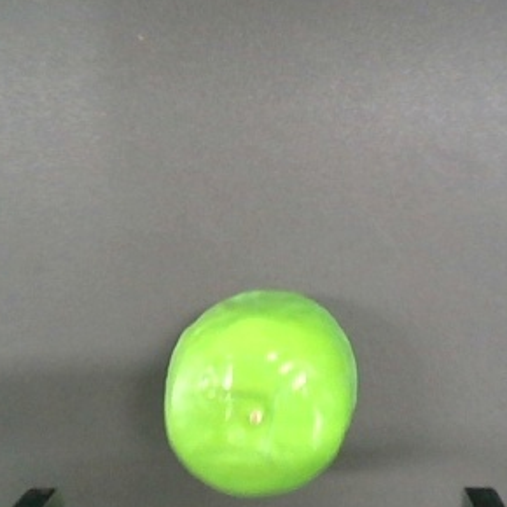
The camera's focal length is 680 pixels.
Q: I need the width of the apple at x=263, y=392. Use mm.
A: 68 millimetres
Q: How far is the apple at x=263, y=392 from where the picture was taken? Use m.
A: 0.227 metres
